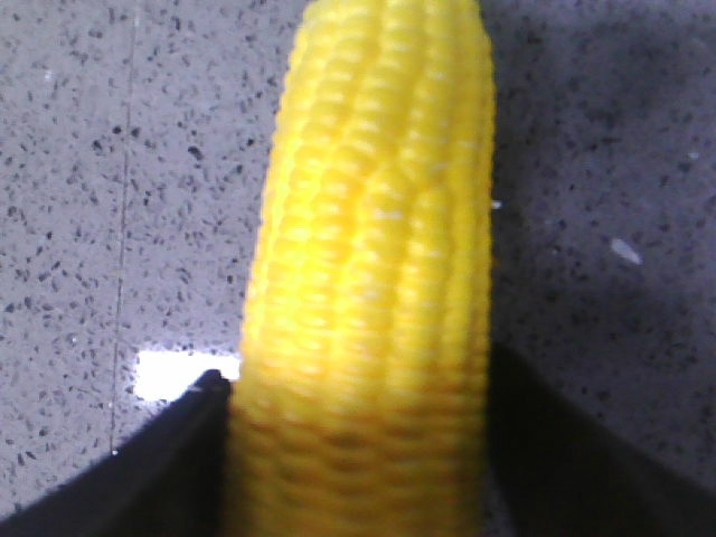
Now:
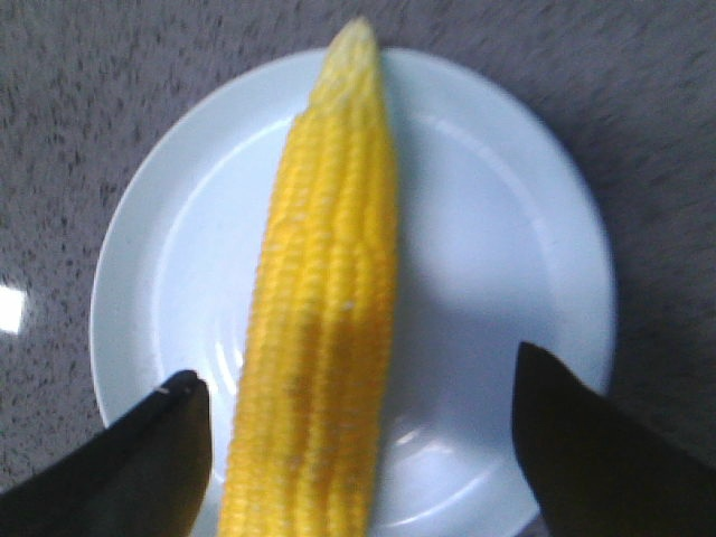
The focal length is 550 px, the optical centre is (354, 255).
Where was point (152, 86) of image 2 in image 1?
out of view
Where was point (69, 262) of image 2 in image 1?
out of view
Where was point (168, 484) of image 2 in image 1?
on the gripper
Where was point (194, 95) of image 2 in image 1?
out of view
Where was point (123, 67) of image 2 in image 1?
out of view
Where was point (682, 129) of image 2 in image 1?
out of view
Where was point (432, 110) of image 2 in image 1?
out of view
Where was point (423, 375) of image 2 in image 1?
out of view
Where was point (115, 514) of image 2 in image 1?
on the gripper
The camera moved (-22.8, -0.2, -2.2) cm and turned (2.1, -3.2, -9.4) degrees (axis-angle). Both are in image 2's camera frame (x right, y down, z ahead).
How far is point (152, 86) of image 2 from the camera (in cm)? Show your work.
Same point in image 1: out of view, so can't triangulate
Depth ≈ 22.7 cm
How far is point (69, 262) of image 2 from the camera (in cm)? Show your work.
Same point in image 1: out of view, so can't triangulate
Depth ≈ 23.0 cm
